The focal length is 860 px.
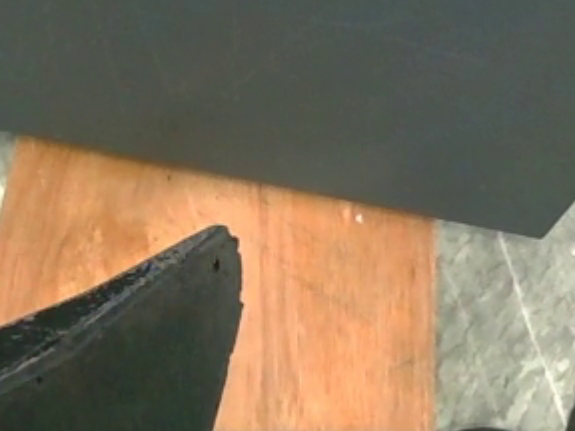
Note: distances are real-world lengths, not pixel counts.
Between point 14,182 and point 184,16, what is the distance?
0.131 m

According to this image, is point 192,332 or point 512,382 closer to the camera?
point 192,332

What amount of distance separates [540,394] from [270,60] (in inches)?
9.88

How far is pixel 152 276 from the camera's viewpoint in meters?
0.125

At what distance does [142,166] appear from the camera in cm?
46.7

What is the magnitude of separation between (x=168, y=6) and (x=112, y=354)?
28.6 cm

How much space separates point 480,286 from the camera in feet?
1.658

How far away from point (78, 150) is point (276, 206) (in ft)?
0.330

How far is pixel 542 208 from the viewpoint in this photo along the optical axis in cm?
47.0

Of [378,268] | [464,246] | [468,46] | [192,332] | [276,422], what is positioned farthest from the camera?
[464,246]

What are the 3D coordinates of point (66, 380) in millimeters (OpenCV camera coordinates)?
(-22, 17, 98)

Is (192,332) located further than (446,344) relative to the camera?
No

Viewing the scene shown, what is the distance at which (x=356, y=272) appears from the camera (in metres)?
0.475

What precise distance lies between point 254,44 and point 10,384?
309 mm

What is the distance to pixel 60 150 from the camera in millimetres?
461

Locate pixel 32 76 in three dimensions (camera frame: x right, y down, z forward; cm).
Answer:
(-10.9, -6.3, 41.6)

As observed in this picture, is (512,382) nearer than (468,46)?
No

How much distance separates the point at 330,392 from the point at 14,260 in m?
0.161

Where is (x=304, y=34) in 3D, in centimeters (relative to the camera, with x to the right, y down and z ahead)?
(0.8, -7.8, 37.8)

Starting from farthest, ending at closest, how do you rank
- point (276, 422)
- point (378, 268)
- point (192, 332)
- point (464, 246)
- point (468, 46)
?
point (464, 246) → point (378, 268) → point (276, 422) → point (468, 46) → point (192, 332)

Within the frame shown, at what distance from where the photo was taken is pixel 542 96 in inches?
15.57

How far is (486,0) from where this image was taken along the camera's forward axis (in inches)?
13.86

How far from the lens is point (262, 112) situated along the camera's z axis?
42.3cm
